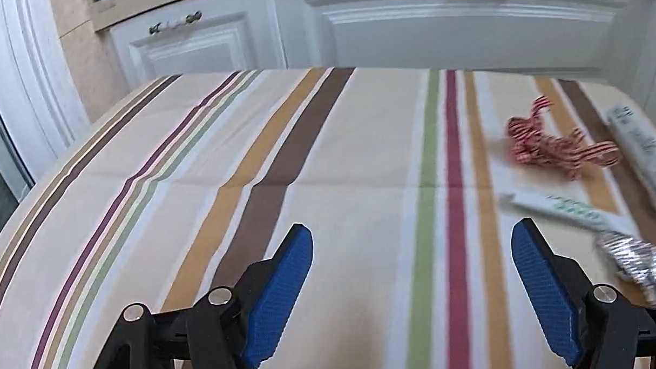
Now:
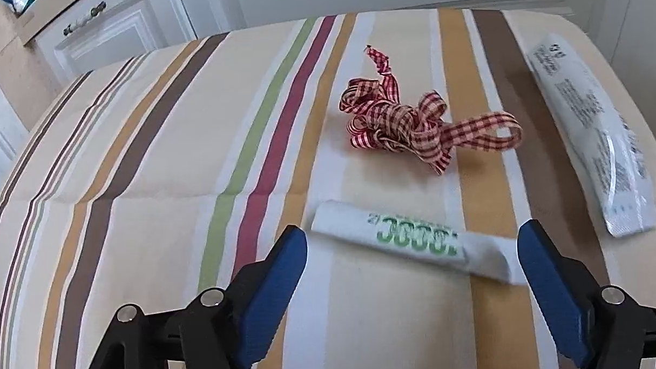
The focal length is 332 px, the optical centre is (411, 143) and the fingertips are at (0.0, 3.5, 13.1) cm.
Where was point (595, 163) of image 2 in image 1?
out of view
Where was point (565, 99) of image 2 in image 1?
[635, 141]
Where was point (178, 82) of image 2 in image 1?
[319, 101]
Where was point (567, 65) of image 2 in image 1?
[636, 119]
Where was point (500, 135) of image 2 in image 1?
[608, 156]
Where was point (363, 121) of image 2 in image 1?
[525, 145]
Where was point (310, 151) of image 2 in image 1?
[482, 162]
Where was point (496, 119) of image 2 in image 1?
[608, 146]
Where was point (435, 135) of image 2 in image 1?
[578, 154]
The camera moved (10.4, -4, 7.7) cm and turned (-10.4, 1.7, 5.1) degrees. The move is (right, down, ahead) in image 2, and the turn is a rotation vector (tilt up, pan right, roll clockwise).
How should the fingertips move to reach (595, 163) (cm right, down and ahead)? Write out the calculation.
In image 1: out of view, so can't triangulate
Depth ≈ 13.9 cm
Right of the camera ≈ 8.7 cm
Down from the camera ≈ 1.0 cm
From the fingertips = (right, down, depth) - fingertips = (8.7, 1.0, 13.9) - (0.0, 3.5, 13.1) = (8.7, -2.5, 0.8) cm
Would the fingertips close on that exact spot? no
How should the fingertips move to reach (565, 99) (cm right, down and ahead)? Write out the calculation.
In image 1: (635, 141)
Lens distortion: too large to triangulate
Depth ≈ 17.0 cm
Right of the camera ≈ 8.6 cm
Down from the camera ≈ -2.4 cm
From the fingertips = (right, down, depth) - fingertips = (8.6, -2.4, 17.0) - (0.0, 3.5, 13.1) = (8.6, -5.9, 3.9) cm
Would the fingertips close on that exact spot? no
